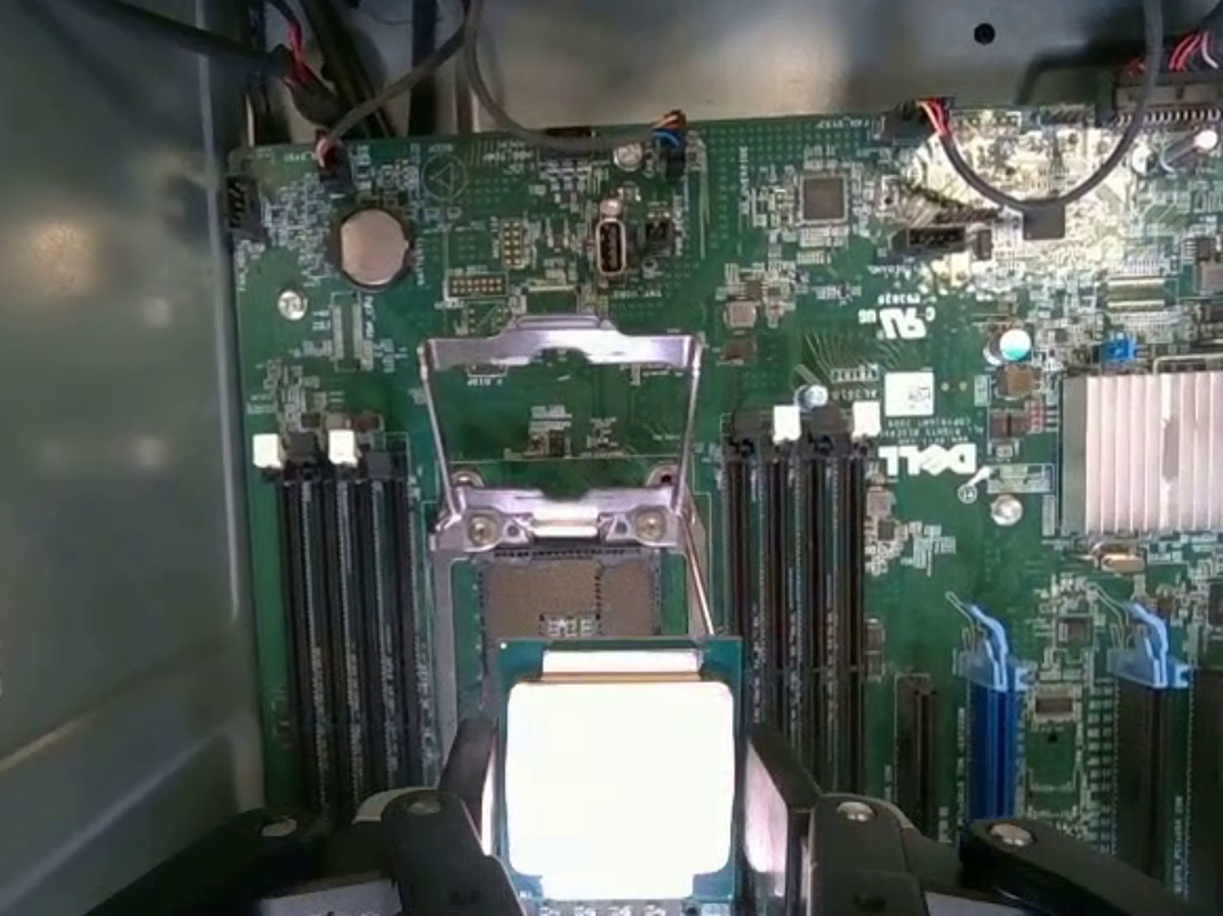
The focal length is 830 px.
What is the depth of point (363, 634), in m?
0.233
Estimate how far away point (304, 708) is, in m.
0.237
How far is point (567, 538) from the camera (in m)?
0.225
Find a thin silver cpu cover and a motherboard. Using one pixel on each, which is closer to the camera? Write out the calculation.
Thin silver cpu cover: at (622, 767), depth ≈ 13.8 cm
Motherboard: at (744, 382), depth ≈ 22.5 cm
Depths: 13.8 < 22.5
Answer: thin silver cpu cover
